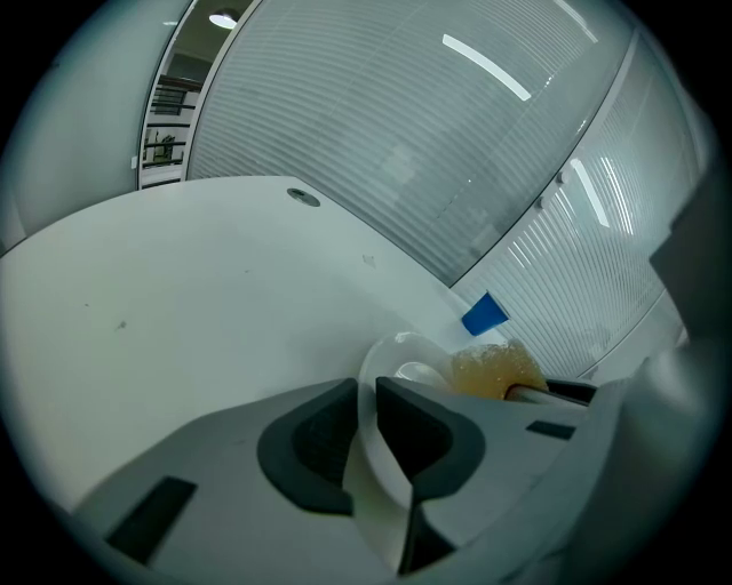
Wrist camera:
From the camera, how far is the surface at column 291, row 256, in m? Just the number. 0.163
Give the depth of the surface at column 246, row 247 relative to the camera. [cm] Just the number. 13.6
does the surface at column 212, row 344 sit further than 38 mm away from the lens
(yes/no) yes
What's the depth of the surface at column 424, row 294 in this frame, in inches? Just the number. 11.4
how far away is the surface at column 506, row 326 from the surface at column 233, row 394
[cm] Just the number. 71.0
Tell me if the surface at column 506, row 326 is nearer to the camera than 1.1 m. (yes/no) yes
